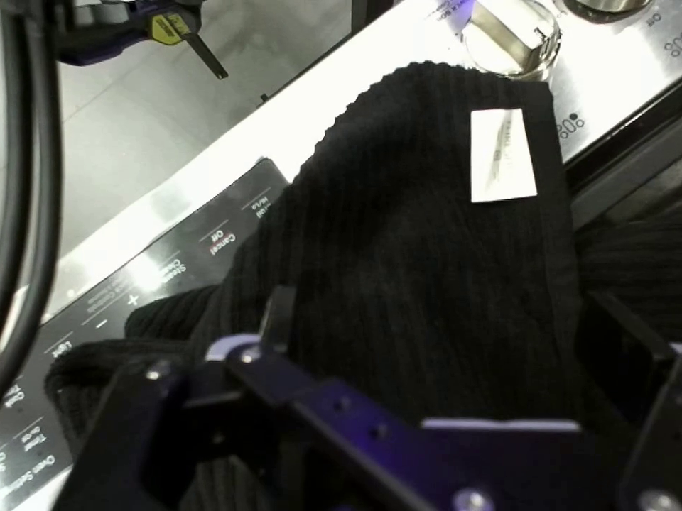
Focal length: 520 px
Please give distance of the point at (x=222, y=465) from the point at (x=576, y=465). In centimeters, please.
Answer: ~11 centimeters.
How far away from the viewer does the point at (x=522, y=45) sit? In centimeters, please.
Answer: ~25 centimeters.
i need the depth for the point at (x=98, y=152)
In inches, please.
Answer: ~47 inches.
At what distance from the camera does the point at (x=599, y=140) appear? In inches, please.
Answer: ~10 inches.
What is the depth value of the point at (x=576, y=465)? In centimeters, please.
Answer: ~9 centimeters.
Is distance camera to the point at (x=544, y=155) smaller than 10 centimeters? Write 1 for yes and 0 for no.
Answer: 0
